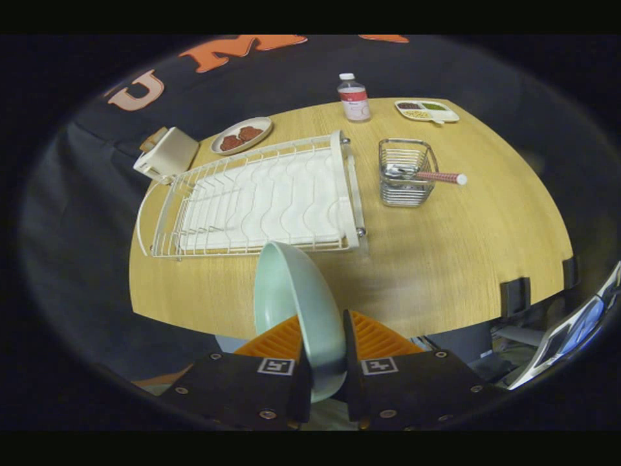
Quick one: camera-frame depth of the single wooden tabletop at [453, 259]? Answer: 27.1 cm
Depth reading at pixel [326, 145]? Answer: 41.1 cm
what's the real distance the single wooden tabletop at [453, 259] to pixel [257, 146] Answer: 50.8 cm
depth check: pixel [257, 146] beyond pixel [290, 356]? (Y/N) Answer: Y
